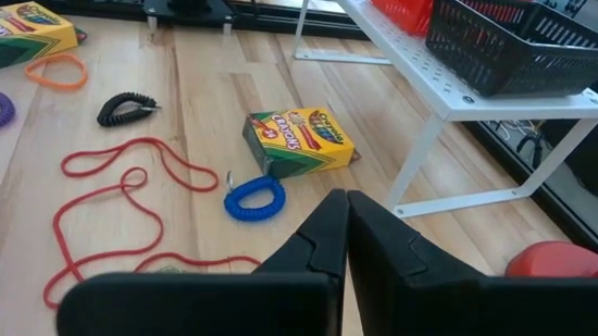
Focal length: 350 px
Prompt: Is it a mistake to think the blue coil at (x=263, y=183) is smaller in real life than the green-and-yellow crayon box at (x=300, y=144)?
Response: no

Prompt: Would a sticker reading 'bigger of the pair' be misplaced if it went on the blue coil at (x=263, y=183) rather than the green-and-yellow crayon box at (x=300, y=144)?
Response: yes

